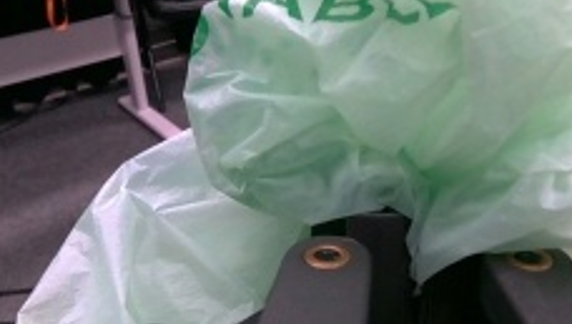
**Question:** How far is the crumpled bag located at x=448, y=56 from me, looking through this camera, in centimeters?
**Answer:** About 7.1 cm.

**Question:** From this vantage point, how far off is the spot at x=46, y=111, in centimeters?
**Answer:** About 218.9 cm.

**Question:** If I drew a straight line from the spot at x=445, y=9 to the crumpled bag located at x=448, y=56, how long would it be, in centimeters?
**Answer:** About 0.6 cm.

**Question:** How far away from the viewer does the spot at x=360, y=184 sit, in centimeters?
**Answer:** About 8.4 cm.

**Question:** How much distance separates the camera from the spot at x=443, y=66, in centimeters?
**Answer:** About 7.1 cm.

